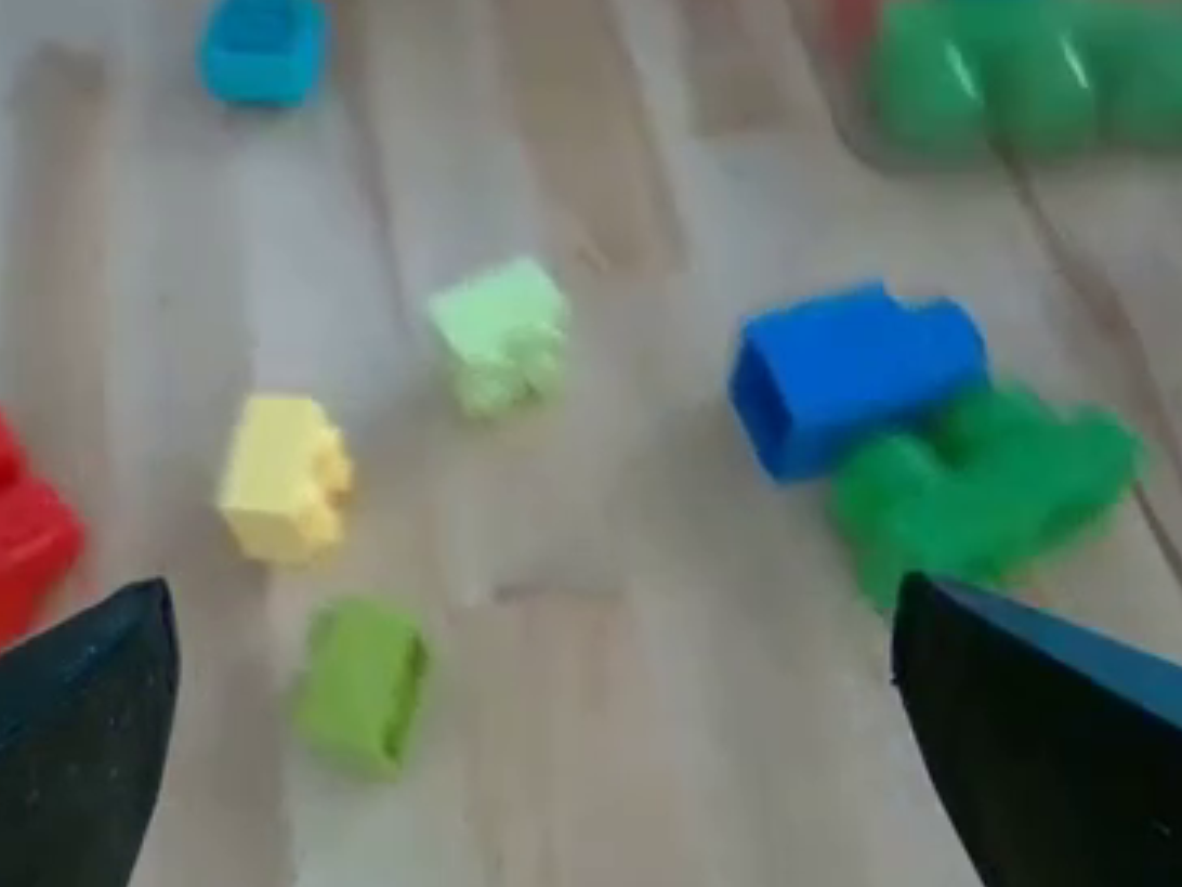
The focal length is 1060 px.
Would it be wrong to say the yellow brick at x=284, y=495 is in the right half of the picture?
Yes.
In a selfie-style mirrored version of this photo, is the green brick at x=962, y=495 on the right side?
No.
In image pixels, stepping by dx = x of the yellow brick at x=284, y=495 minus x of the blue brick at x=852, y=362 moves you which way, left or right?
Left.
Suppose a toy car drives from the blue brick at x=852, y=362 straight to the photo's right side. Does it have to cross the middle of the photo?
No.
